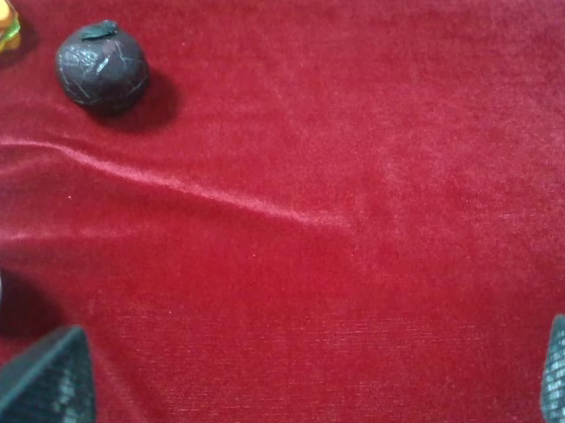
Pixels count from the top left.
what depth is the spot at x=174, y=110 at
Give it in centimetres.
around 43.5 centimetres
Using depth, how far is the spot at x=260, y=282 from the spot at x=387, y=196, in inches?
around 4.1 inches
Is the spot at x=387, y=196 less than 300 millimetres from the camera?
nope
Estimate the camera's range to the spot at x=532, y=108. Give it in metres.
around 0.442 metres
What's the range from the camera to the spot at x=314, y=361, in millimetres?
around 354 millimetres
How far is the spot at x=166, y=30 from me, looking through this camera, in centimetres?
around 47.0 centimetres
